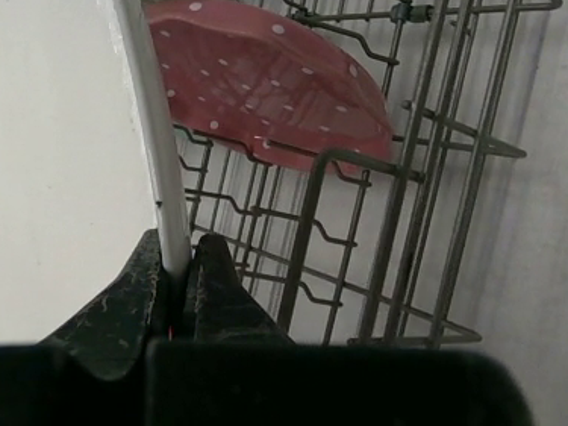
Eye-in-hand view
The 3D distance between pixel column 556, row 108 and pixel column 511, row 414 comes to 38.6 centimetres.
The scene depth at pixel column 268, row 176 is 52.8 centimetres.
In this image, the depth of pixel column 161, row 308 is roughly 10.0 centimetres.
Along the camera's viewing axis, pixel column 511, row 414 is 3.4 centimetres out.
Along the camera's viewing axis, pixel column 40, row 282 is 20.2 centimetres out.
